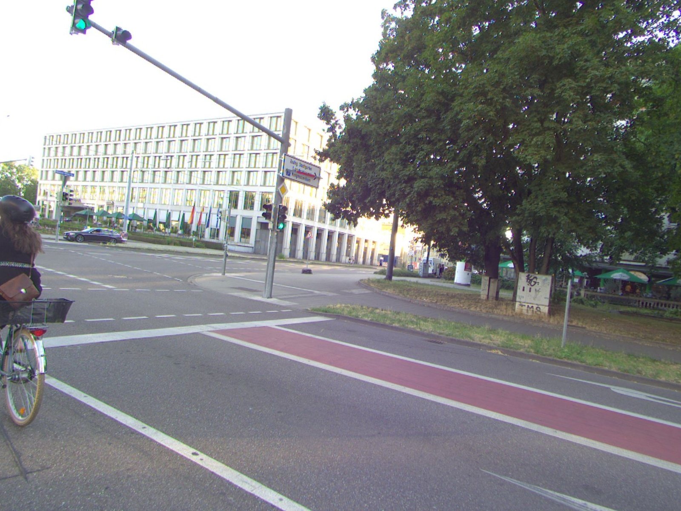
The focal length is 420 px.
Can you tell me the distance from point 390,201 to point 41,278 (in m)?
14.6

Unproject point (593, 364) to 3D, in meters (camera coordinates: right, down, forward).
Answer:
(5.39, 2.23, 8.87)

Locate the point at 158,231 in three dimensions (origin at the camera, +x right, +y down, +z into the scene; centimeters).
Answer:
(-3256, -410, 7532)

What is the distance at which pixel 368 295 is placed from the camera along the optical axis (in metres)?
18.9

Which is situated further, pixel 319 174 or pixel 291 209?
pixel 291 209

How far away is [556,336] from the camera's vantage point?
41.9 feet

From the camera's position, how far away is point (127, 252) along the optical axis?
26774 millimetres

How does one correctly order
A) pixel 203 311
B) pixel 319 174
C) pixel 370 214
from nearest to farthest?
pixel 203 311
pixel 319 174
pixel 370 214

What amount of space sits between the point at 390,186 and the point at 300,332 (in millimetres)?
8431

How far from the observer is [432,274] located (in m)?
50.9

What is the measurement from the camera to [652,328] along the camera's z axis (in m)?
14.9

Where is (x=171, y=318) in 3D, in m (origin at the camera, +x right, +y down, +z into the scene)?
(-3.47, 1.24, 8.61)

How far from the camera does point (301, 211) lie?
245ft

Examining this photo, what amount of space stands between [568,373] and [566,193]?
556 centimetres

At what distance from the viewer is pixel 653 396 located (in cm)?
716

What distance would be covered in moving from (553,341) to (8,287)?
11250 millimetres

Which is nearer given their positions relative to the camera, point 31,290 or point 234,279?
point 31,290

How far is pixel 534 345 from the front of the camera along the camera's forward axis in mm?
9933

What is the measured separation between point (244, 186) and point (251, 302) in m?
61.8

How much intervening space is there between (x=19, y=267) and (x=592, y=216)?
45.7ft

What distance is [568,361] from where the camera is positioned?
9.02 meters

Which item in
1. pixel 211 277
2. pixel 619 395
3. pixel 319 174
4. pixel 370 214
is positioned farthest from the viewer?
pixel 211 277

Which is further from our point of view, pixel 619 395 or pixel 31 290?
pixel 619 395
